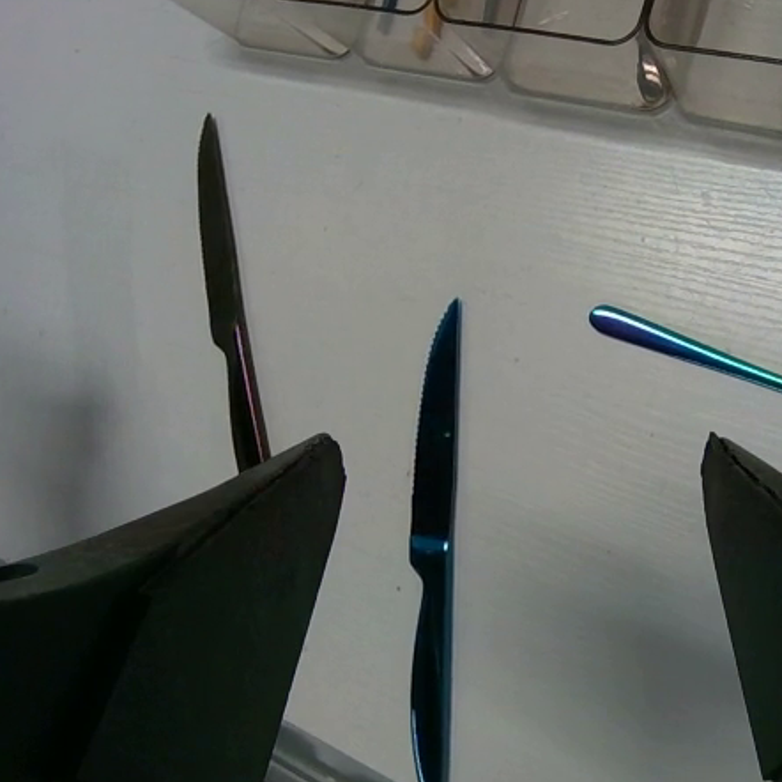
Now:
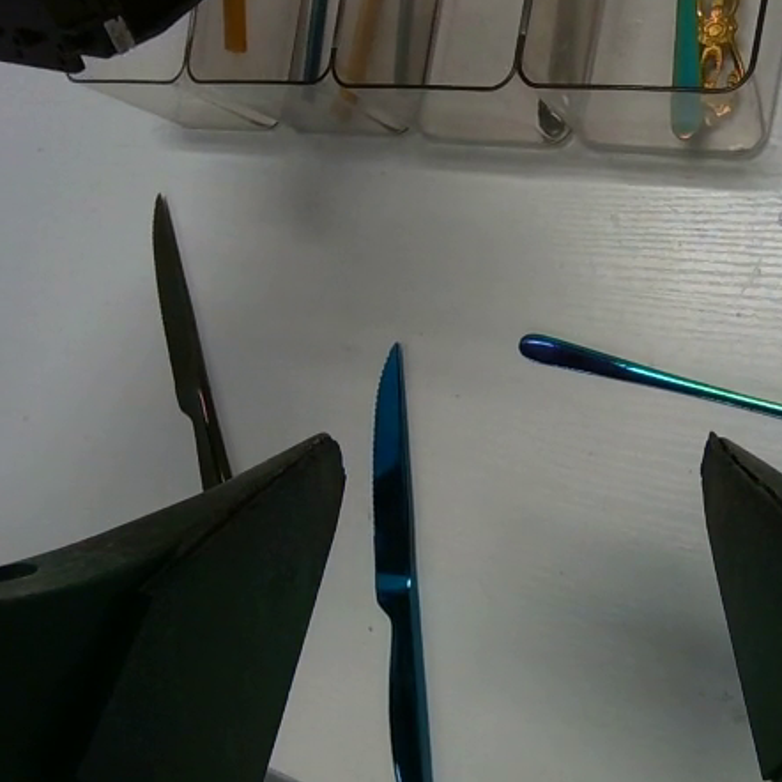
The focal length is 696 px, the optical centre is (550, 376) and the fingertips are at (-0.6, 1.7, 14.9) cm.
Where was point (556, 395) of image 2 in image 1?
[622, 371]
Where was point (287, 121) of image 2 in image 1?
[359, 51]
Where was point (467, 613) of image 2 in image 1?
[504, 582]
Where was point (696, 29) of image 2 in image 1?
out of view
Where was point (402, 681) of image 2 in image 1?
[428, 643]
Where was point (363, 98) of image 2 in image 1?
[450, 35]
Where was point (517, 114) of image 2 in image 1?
[615, 73]
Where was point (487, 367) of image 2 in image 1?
[552, 334]
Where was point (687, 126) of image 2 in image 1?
out of view
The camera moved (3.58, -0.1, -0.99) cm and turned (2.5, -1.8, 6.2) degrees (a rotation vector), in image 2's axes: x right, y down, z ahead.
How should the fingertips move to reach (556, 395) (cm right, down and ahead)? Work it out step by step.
In image 1: (622, 371)
Lens distortion: small
With the camera's turn undone = (622, 371) rotated by (-2.5, 1.8, -6.2) degrees = (645, 392)
Shift in x = 645 - 556 = 89 px
Pixels from centre = 645 - 550 = 95 px
Depth = (focal length * move right - pixels from centre * move ahead) / shift = (696 * 3.58 - 95 * (-0.99)) / 89 = (2491.68 - (-94.05)) / 89 = 2585.73 / 89 = 29.1 cm
Right of the camera = (x - centre x) * depth / focal length = (556 - 550) * 29.1 / 696 = 0.3 cm
Down from the camera = (y - centre y) * depth / focal length = (395 - 376) * 29.1 / 696 = 0.8 cm
Offset = (right, down, depth) - fingertips = (0.3, 0.8, 29.1) - (-0.6, 1.7, 14.9) = (0.9, -0.9, 14.2) cm
If I closed now, would that point be between the fingertips? no
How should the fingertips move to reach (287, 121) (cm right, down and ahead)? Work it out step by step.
In image 1: (359, 51)
Lens distortion: small
With the camera's turn undone = (359, 51) rotated by (-2.5, 1.8, -6.2) degrees = (354, 110)
Shift in x = 354 - 287 = 67 px
Pixels from centre = 354 - 550 = -196 px
Depth = (focal length * move right - pixels from centre * move ahead) / shift = (696 * 3.58 - (-196) * (-0.99)) / 67 = (2491.68 - 194.04) / 67 = 2297.64 / 67 = 34.3 cm
Right of the camera ~ -13.1 cm
Down from the camera ~ -12.7 cm
Offset = (right, down, depth) - fingertips = (-13.1, -12.7, 34.3) - (-0.6, 1.7, 14.9) = (-12.5, -14.4, 19.4) cm
If I closed now, would that point be between the fingertips? no
